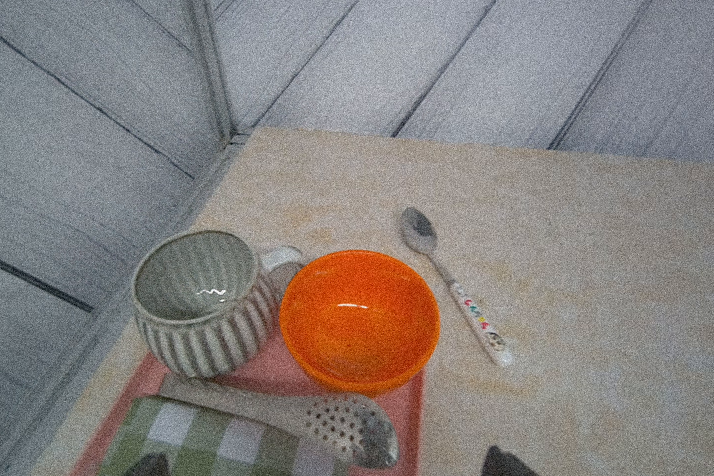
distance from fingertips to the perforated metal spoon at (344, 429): 3.8 inches
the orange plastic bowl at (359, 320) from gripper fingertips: 7.1 inches
